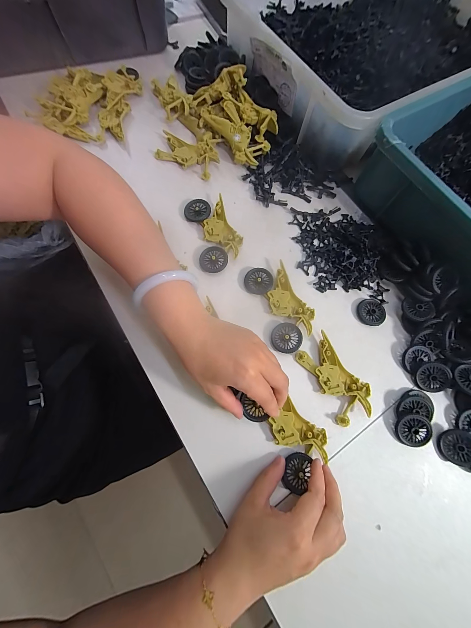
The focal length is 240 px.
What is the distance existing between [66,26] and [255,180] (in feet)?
1.229

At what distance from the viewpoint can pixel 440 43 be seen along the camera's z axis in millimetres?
418

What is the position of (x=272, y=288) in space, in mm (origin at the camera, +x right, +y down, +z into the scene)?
(49, -33, 317)

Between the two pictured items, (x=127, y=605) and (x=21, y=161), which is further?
(x=127, y=605)

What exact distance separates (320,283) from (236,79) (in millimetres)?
348

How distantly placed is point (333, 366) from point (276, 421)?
96mm

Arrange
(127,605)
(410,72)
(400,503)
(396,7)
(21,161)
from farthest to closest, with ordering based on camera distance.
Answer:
(396,7) > (410,72) > (400,503) > (127,605) > (21,161)

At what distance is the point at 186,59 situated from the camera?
435mm

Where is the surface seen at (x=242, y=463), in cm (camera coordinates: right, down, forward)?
(0.8, 16.4, 26.1)

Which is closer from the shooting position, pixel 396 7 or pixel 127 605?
pixel 127 605

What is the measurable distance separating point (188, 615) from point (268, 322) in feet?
0.894

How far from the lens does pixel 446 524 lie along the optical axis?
25.3 cm

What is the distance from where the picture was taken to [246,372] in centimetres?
20.0

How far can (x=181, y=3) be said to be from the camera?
1.747 feet

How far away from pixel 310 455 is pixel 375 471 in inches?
3.16

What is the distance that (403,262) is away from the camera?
0.321m

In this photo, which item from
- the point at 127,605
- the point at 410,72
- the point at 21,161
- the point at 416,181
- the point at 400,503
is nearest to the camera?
the point at 21,161

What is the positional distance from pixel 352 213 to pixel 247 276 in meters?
0.207

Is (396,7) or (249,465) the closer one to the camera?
(249,465)

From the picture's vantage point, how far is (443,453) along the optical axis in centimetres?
27.2

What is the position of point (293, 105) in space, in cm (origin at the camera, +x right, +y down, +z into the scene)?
(9.2, -32.9, 37.7)

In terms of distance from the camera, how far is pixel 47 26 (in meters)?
0.368

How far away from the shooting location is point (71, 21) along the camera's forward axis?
1.209ft
